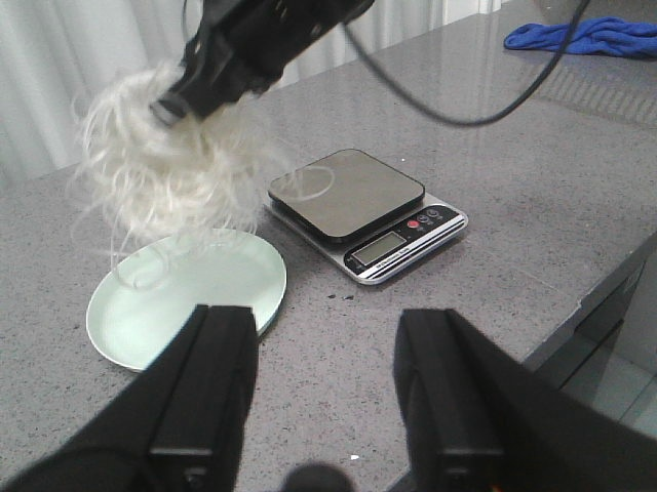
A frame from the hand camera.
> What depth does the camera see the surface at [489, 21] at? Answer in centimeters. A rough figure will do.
around 112 cm
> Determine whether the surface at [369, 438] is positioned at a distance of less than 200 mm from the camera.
no
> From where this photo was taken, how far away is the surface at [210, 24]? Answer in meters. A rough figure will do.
around 0.31 m
